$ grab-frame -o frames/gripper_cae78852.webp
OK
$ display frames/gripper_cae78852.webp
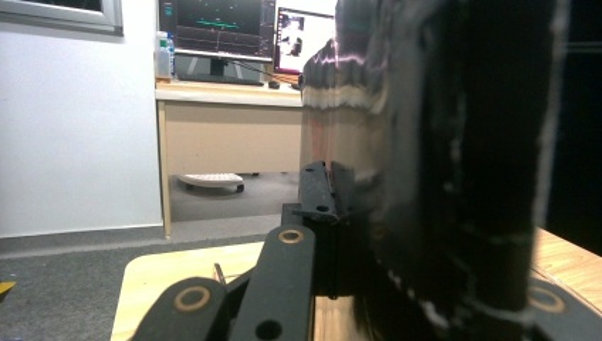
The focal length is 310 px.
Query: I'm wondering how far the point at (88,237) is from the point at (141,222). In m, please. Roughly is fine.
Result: About 0.2 meters apart.
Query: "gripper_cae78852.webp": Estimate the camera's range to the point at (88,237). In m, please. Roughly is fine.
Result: 1.4 meters.
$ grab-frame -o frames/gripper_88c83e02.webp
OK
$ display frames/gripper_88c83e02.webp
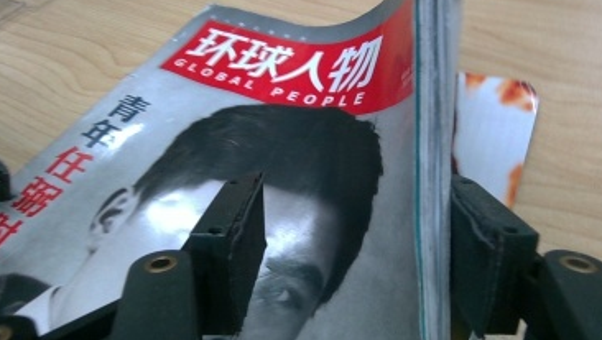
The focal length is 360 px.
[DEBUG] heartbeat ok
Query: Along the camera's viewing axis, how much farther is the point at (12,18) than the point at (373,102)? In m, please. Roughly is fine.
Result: It's 0.1 meters deeper.
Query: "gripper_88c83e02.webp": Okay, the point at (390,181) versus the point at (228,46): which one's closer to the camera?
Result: The point at (390,181) is closest.
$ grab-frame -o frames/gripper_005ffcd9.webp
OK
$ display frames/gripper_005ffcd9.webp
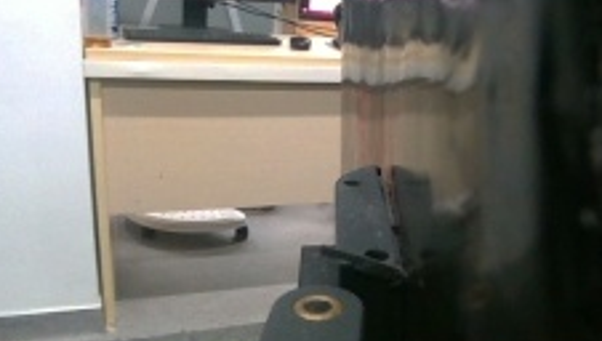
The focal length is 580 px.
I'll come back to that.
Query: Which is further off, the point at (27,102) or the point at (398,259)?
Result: The point at (27,102) is deeper.
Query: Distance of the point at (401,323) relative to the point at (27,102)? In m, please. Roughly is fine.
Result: Just about 1.4 meters.
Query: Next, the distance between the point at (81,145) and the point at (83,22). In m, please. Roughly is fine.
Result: My estimate is 0.3 meters.
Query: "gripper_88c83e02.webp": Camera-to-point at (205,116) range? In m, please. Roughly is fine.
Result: Somewhere near 0.2 meters.
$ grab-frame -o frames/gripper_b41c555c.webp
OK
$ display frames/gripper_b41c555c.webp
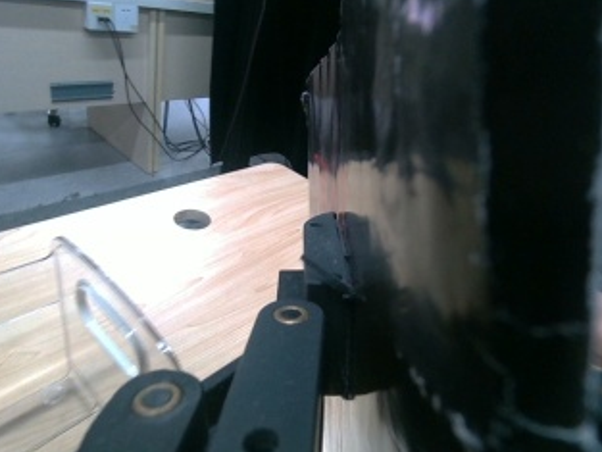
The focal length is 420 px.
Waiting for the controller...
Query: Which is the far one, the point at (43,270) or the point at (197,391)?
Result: The point at (43,270).
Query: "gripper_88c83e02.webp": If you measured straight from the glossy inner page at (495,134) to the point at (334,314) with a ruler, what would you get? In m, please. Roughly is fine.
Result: Around 0.1 meters, point to point.
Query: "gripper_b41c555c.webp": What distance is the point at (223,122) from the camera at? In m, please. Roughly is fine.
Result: It's about 1.6 meters away.
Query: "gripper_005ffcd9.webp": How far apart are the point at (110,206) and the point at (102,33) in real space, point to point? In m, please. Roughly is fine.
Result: Roughly 0.4 meters.
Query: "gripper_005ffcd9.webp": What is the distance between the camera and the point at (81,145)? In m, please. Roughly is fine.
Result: Maybe 1.4 meters.
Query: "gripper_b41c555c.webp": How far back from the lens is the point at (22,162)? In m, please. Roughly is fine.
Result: That's 1.7 meters.
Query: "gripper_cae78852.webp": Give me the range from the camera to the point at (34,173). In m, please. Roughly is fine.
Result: Roughly 1.2 meters.
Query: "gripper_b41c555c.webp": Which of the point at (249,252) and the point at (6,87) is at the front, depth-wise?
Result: Looks like the point at (249,252).
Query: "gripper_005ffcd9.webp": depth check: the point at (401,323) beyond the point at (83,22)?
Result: no
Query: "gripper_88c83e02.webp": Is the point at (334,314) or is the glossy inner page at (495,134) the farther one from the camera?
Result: The glossy inner page at (495,134) lies farther out.
